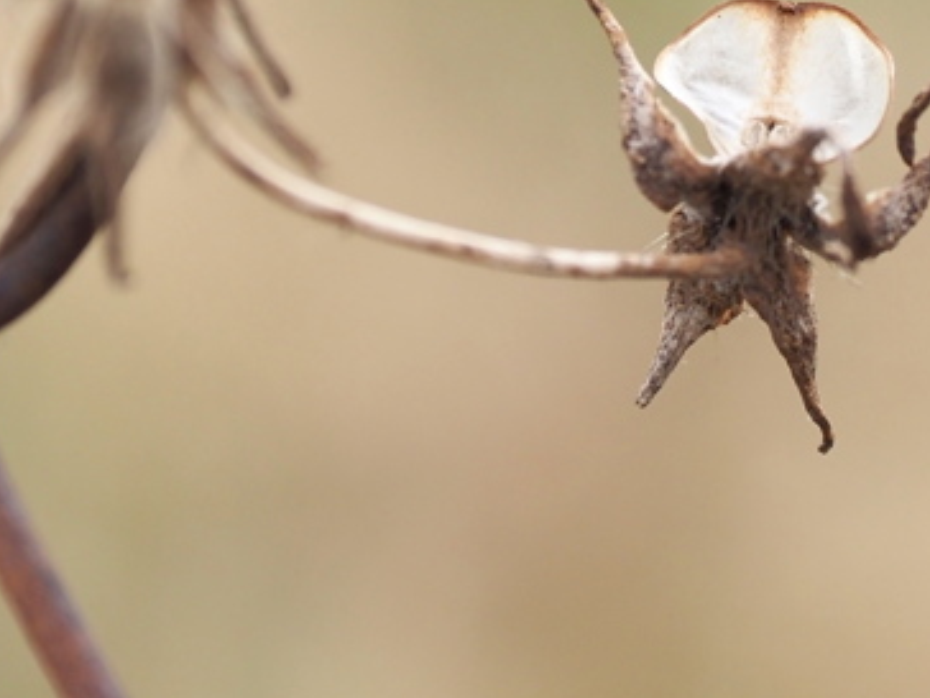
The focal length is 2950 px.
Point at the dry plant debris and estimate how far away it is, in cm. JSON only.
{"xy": [772, 162], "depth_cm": 14.2}
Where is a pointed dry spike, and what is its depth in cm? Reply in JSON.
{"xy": [642, 113], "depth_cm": 14.4}
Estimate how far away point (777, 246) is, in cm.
14.5
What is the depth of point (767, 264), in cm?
14.5
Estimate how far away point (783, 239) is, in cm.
14.5
